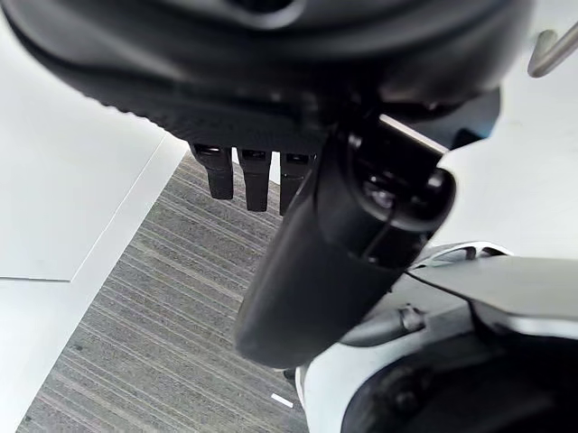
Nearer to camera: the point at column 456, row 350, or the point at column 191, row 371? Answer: point at column 456, row 350
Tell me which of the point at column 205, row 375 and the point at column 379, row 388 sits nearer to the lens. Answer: point at column 379, row 388
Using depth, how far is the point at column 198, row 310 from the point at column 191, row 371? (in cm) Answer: 12.5
